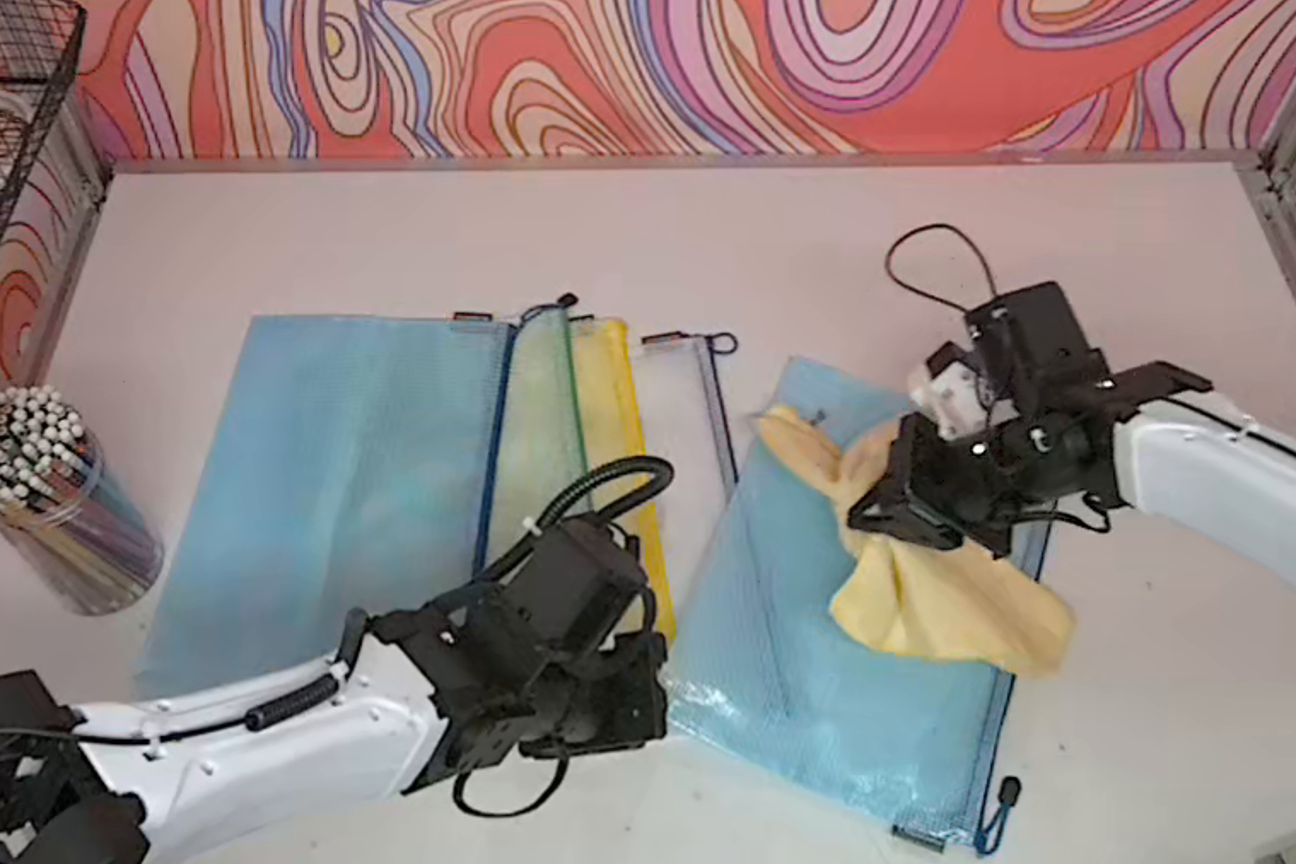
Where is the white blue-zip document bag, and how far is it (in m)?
(690, 385), 1.068 m
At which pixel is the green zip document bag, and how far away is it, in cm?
(540, 449), 101.2 cm
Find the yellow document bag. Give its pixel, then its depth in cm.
(607, 391), 105.2 cm
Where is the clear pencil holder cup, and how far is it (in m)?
(31, 460), 0.809 m
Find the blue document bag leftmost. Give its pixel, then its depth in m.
(340, 475), 1.013 m
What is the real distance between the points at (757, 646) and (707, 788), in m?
0.10
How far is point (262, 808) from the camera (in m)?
0.52
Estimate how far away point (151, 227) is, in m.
1.26
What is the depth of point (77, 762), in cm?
46.6
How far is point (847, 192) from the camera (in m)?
1.26
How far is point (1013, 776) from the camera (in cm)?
85.8
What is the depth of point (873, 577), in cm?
86.1
